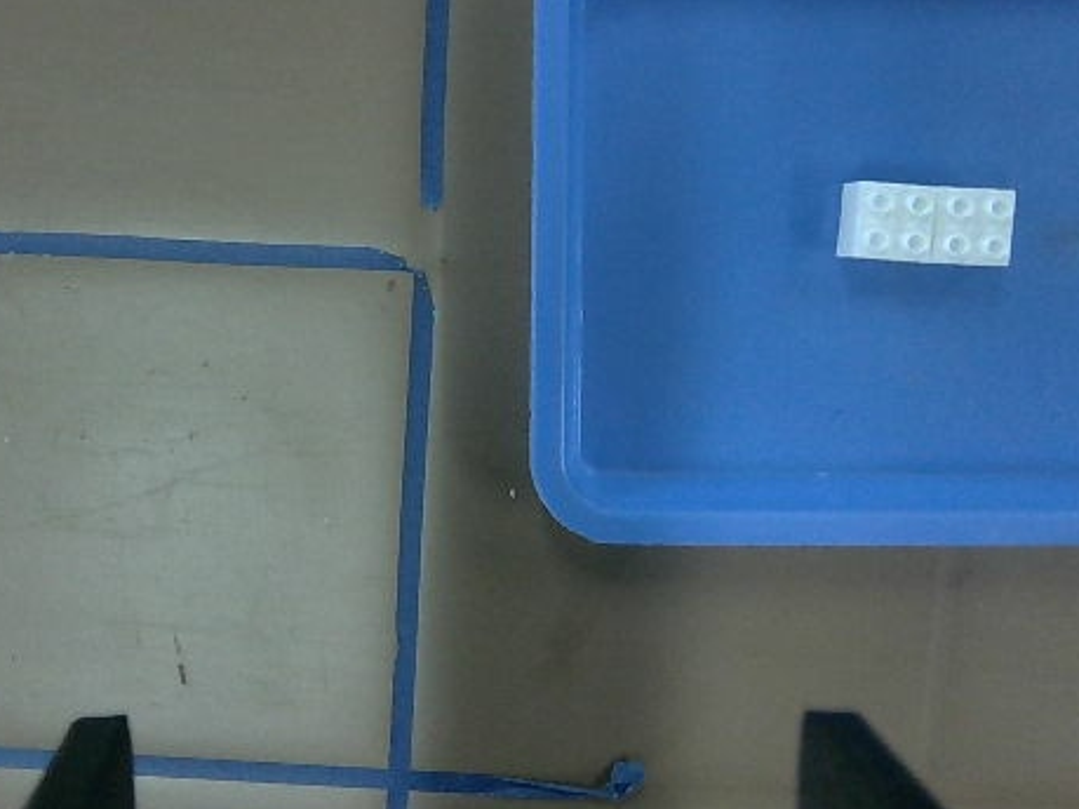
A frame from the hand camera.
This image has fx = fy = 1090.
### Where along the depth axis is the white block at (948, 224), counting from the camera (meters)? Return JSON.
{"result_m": 0.454}

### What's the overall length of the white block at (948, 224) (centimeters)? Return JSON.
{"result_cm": 6.9}

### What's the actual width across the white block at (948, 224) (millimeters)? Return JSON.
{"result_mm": 32}

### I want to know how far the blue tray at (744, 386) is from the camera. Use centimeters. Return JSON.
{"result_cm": 48.3}

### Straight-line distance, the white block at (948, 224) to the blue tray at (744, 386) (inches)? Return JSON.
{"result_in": 4.2}

